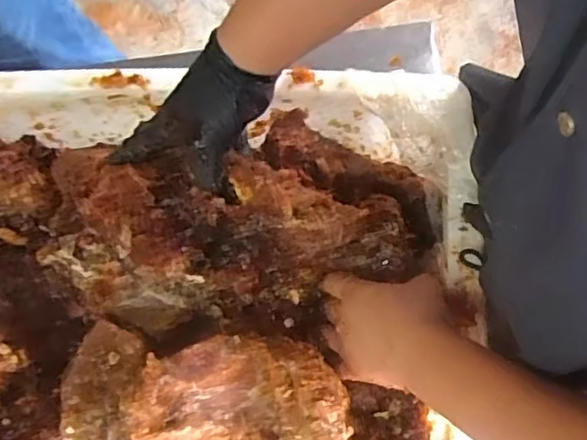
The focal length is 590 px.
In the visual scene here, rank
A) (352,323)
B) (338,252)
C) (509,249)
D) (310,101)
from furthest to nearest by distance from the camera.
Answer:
(310,101)
(338,252)
(352,323)
(509,249)

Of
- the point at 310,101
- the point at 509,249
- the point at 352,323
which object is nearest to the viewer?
the point at 509,249

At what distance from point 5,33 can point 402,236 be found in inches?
28.23

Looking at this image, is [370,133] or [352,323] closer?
[352,323]

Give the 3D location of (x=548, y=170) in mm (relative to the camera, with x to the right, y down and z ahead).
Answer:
(137, -26, 302)

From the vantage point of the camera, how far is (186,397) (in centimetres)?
48.8

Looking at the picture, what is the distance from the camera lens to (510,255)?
13.18 inches

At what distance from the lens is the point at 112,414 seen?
1.823 ft

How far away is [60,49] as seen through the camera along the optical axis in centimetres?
106.3

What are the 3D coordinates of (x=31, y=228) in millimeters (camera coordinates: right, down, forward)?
(-272, 15, 674)

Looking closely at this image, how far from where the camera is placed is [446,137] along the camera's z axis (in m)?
0.54

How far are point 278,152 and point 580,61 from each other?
36.1cm

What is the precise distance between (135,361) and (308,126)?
0.29 meters

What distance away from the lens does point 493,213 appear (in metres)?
0.35

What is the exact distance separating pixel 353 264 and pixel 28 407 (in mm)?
350

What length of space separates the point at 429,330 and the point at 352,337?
76 millimetres

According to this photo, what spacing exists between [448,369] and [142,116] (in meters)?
0.42

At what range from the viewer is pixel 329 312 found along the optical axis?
0.55m

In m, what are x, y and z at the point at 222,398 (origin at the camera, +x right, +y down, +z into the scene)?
(-0.061, 0.161, 0.520)

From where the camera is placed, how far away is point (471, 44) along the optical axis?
5.679 feet

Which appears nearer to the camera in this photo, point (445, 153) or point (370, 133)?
point (445, 153)

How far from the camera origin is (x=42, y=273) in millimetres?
668
